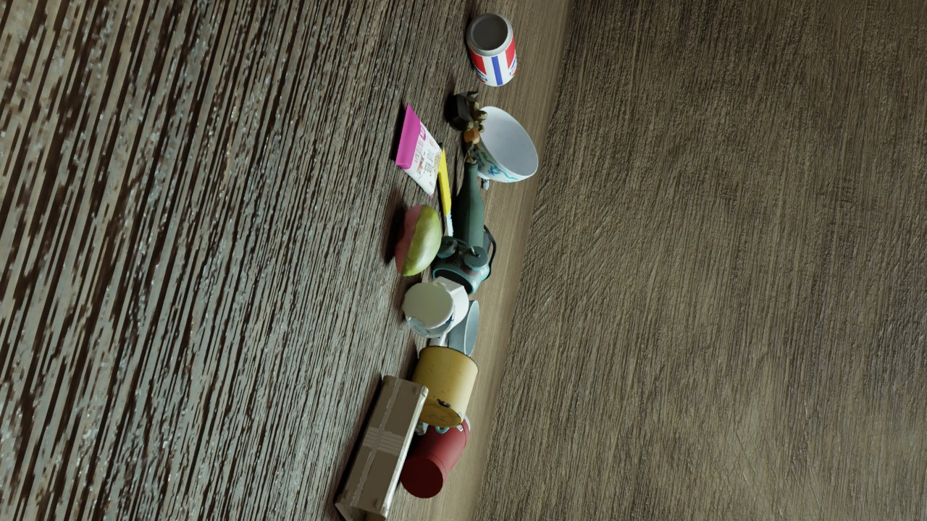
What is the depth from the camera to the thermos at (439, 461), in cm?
118.2
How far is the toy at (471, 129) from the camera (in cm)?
97.4
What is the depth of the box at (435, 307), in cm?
93.9
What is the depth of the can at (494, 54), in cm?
104.9
